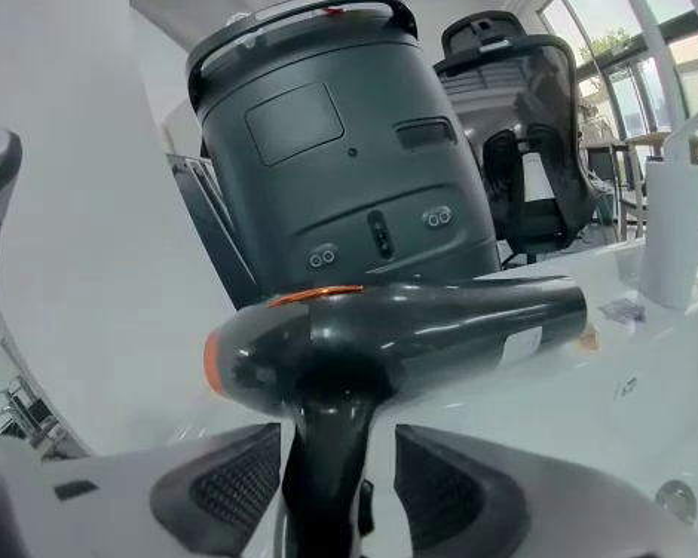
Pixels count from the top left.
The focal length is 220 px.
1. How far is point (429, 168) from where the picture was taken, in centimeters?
39.8 centimeters
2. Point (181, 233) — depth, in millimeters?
244 millimeters
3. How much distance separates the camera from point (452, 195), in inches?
16.3 inches
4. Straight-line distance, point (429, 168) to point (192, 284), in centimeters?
43.3 centimeters
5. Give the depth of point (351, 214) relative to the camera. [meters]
0.404 meters
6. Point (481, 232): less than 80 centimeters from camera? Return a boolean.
true
